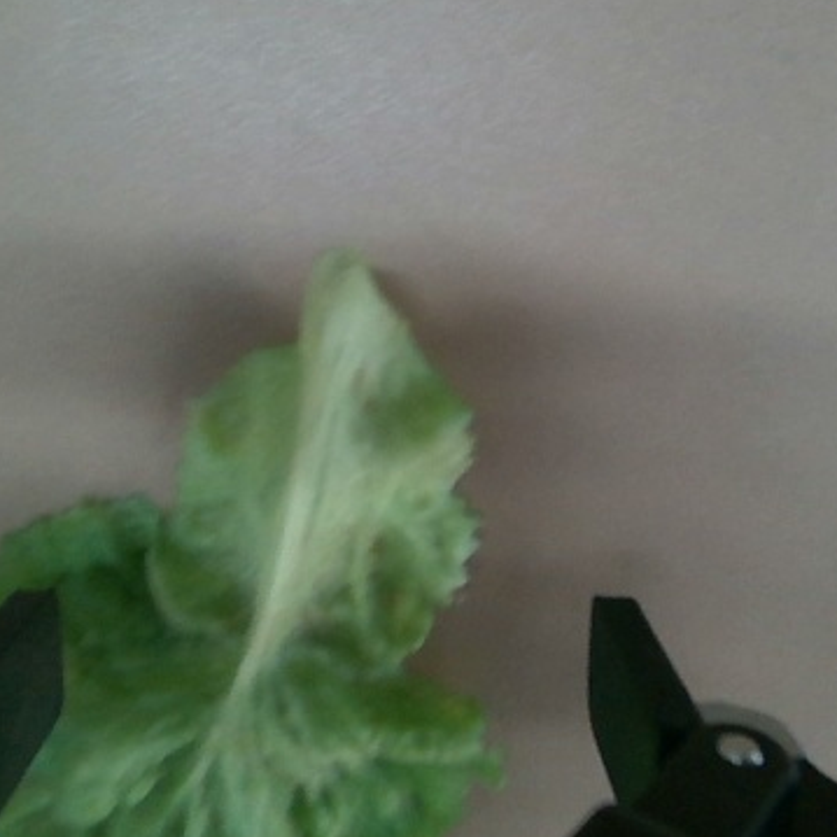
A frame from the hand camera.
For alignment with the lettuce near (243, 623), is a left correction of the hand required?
Yes
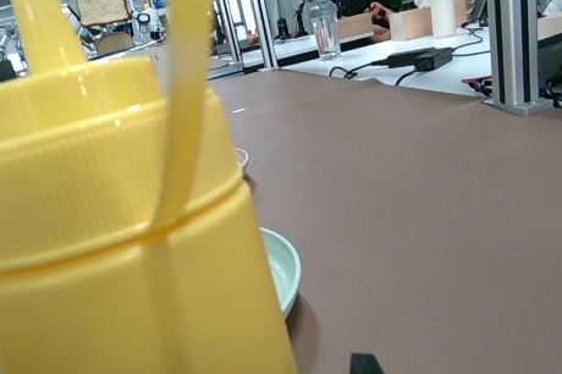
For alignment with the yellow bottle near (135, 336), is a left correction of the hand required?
Yes
